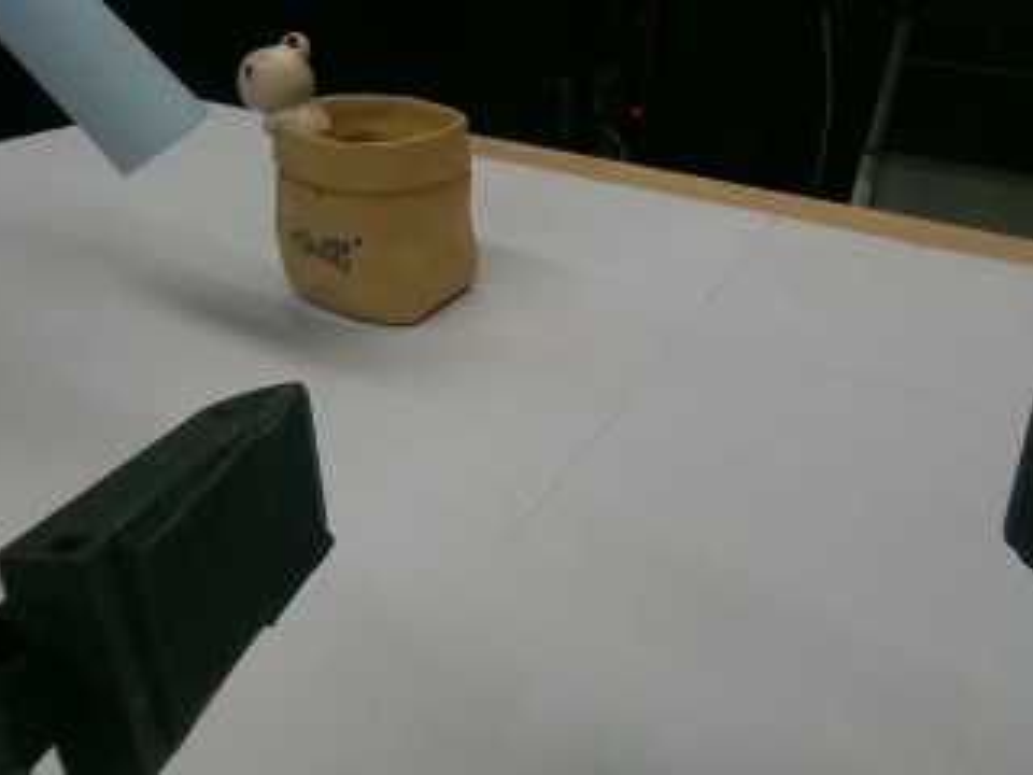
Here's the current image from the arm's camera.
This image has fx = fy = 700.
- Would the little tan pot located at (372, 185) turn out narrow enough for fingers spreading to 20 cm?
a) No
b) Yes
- b)
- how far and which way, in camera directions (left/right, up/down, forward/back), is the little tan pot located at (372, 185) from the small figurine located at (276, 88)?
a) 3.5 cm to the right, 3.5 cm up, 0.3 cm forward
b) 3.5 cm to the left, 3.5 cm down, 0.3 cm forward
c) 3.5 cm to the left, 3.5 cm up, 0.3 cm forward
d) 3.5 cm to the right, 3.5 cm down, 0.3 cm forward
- d)
